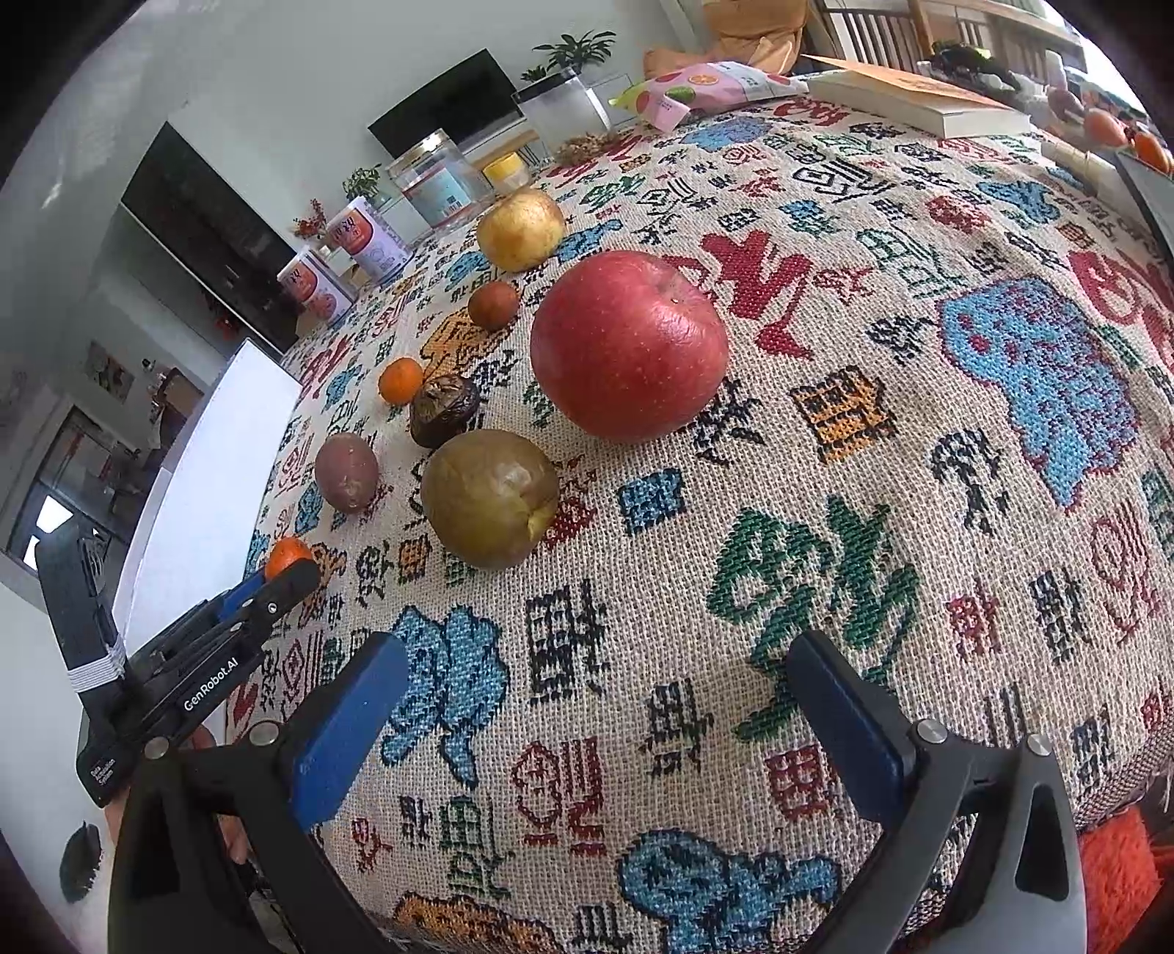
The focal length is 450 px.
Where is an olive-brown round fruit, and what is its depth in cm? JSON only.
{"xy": [491, 488], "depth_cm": 13.9}
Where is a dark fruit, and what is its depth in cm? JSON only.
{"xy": [446, 402], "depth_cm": 21.4}
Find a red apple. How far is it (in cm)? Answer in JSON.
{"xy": [629, 349], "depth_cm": 12.4}
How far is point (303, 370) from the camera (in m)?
0.496
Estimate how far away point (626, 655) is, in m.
0.134
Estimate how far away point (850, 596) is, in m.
0.109
